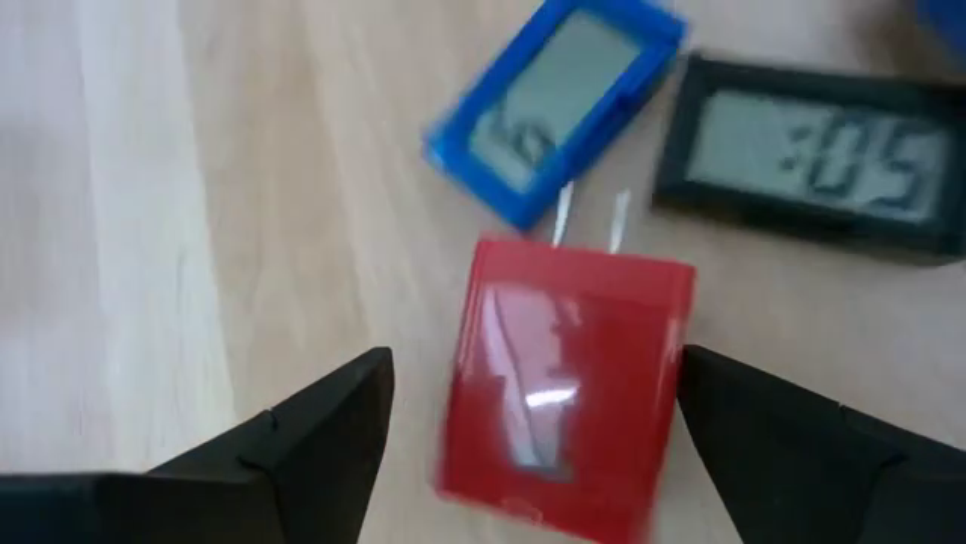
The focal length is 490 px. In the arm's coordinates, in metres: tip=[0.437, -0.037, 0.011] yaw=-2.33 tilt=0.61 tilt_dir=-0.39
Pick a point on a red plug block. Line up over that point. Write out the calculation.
Red plug block: at (575, 315)
Spot straight below the gripper: (532, 362)
Error right in the picture ≈ 0.011 m
Error up in the picture ≈ 0.007 m
Picture right, in the arm's axes = (cos(yaw), sin(yaw)) = (cos(-2.33), sin(-2.33)) = (-0.688, -0.725)
Picture up, in the arm's axes = (-sin(yaw), cos(yaw)) = (0.725, -0.688)
Move = error right × picture right + error up × picture up = 0.011 × (-0.688, -0.725) + 0.007 × (0.725, -0.688) = (-0.002, -0.013) m
Goal = tip + move = (0.437, -0.037) + (-0.002, -0.013) = (0.435, -0.050) m
Distance to move = √((-0.002)² + (-0.013)²) = 0.013 m
Lined up before moving (within 0.02 m)? 0.013 < 0.02, so yes
